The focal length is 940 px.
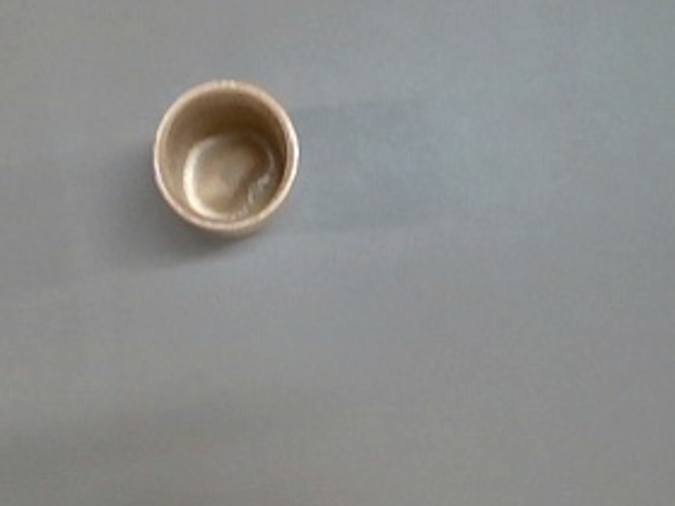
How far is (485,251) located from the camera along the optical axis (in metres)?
0.652

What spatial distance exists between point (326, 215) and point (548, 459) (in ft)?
0.748

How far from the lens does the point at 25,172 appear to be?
626 mm

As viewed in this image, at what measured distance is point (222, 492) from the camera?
2.093 feet

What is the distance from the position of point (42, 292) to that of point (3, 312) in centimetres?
3.0

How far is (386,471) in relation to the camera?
2.123 feet

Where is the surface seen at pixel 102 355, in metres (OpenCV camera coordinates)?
(-0.163, 0.071, 0.631)

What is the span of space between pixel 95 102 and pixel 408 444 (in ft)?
1.046

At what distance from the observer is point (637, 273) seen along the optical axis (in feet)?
2.169

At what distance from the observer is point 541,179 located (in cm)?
65.5

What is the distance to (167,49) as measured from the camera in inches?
24.96

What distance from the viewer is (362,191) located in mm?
645

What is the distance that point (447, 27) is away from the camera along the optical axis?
65.0cm

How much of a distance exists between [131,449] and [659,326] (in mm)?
373

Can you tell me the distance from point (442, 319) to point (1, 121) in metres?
0.331

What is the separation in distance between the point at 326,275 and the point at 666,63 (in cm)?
27.0

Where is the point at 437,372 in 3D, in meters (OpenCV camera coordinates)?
(0.067, 0.083, 0.650)

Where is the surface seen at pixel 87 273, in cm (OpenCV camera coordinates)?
(-17.2, 1.4, 63.0)
